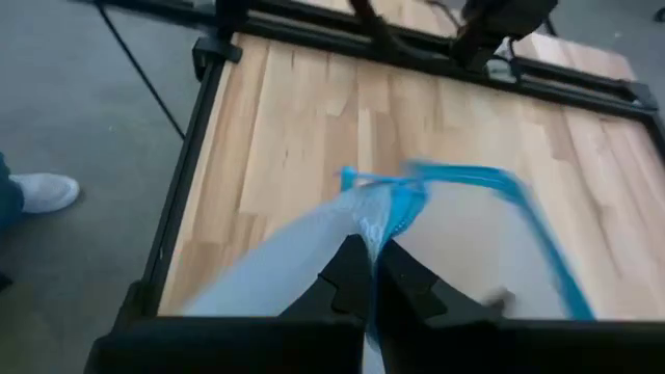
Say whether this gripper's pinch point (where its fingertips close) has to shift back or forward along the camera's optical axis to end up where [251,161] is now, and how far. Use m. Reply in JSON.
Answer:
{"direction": "forward", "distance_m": 0.277}

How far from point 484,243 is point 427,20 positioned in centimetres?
41.0

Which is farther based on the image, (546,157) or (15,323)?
(15,323)

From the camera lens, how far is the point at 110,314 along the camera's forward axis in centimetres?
87.3

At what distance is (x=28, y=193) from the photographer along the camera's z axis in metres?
0.896

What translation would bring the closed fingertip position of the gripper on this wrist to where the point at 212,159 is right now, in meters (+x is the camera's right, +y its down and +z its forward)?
(-0.147, -0.052, 0.266)

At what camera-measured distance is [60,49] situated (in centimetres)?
121.1

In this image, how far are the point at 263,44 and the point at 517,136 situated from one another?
40.3cm

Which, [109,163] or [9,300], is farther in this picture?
[109,163]

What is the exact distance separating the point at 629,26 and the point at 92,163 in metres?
3.336

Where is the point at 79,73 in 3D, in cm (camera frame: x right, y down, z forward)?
(-90.6, -41.3, 118.5)

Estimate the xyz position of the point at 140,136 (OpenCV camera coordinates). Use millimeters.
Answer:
(-652, -178, 1128)

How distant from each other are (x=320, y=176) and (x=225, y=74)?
0.186m

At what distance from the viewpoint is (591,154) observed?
1.752 feet

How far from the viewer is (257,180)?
1.236ft

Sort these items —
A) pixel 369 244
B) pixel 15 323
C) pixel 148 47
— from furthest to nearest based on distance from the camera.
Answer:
1. pixel 148 47
2. pixel 15 323
3. pixel 369 244

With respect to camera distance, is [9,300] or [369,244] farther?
[9,300]

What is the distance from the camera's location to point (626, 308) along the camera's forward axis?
16.29 inches

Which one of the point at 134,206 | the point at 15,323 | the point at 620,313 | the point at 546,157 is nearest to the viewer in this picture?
the point at 620,313

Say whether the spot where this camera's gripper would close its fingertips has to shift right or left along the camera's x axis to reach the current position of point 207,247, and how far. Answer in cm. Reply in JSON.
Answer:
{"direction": "left", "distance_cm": 13.5}

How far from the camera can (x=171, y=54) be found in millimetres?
1315

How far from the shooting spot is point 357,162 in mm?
420

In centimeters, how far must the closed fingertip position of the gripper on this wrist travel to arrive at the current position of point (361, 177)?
30.4

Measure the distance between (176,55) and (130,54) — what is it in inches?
6.22

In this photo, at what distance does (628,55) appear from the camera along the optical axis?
7.217ft

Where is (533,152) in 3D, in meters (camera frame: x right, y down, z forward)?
(0.301, -0.056, 0.505)

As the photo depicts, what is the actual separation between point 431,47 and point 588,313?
42.9cm
